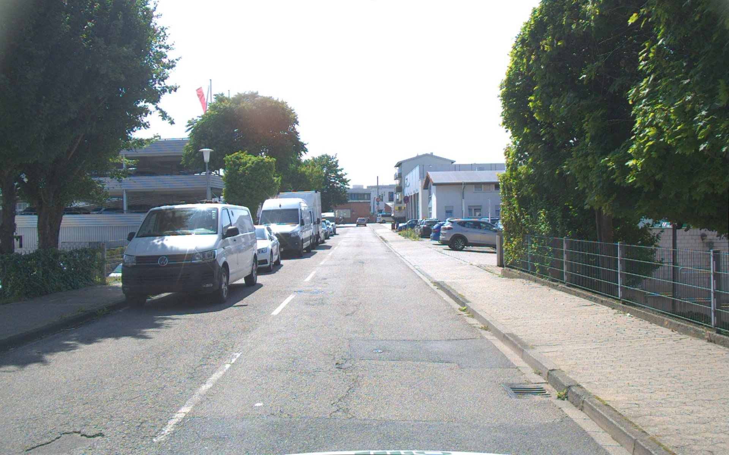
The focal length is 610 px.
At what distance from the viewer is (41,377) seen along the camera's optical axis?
6503mm

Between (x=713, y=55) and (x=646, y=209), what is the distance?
3047 mm

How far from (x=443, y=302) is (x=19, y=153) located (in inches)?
339

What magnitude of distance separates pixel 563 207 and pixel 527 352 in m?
6.93

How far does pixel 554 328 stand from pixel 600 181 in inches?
121

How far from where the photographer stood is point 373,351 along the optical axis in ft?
23.9

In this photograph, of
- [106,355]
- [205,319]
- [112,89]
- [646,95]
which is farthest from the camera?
[112,89]

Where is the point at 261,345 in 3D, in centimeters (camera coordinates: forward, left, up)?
(770, 137, -146)

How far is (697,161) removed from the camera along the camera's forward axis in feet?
26.9

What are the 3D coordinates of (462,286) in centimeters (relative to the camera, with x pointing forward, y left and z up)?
(1374, -206, -133)

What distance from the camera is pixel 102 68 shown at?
12.0 metres

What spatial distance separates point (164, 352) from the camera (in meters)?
7.36

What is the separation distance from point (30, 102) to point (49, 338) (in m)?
4.70

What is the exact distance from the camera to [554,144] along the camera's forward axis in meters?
13.0

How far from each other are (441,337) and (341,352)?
171cm

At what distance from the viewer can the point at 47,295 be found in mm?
12853

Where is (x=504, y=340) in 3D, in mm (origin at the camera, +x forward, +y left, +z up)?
(8195, -1797, -1491)

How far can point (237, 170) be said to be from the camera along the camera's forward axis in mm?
38218

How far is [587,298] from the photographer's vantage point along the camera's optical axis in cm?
1074

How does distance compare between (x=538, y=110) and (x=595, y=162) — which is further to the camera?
(x=538, y=110)

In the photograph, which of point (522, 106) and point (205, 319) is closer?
point (205, 319)

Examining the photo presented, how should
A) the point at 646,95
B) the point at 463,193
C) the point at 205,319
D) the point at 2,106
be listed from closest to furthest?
the point at 646,95
the point at 205,319
the point at 2,106
the point at 463,193

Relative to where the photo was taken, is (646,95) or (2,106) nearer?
(646,95)
